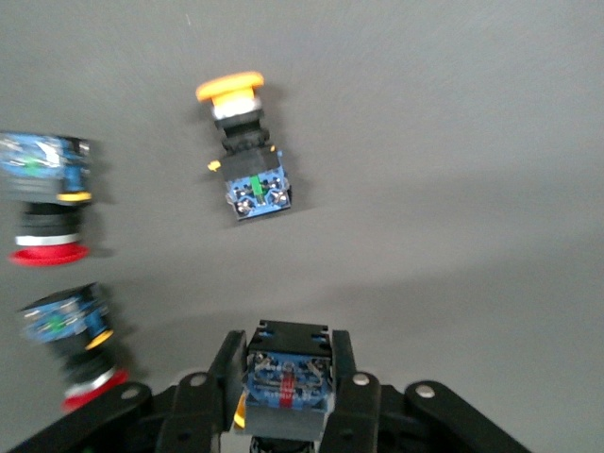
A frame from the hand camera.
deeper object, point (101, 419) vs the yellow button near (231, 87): yellow button near (231, 87)
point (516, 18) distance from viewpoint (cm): 22
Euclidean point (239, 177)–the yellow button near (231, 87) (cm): 5
